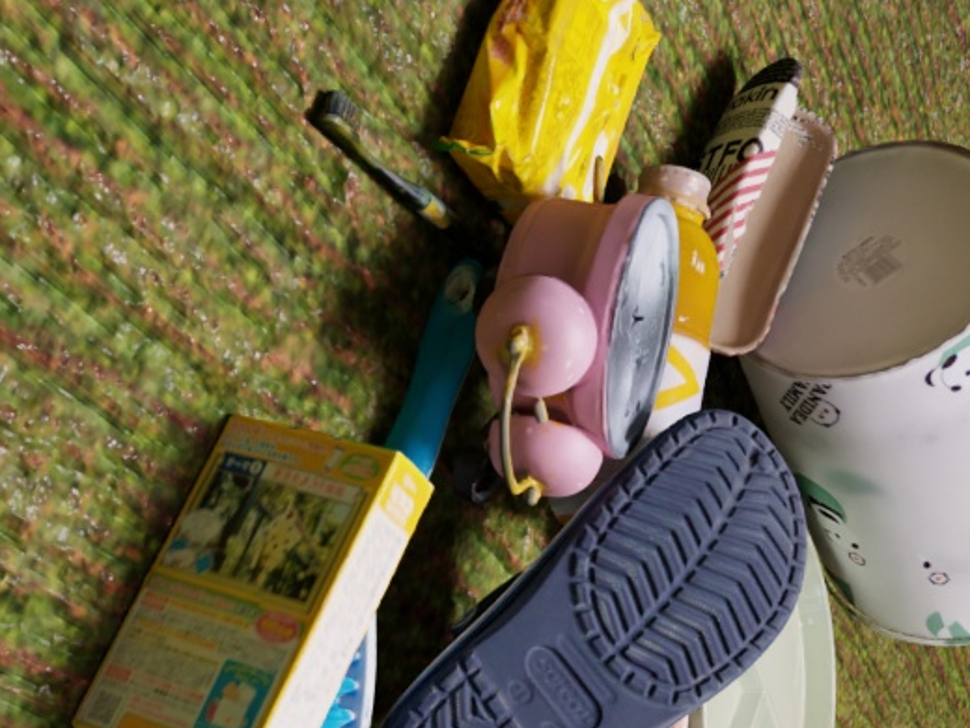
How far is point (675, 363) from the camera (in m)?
0.837
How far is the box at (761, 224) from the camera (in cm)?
96.1
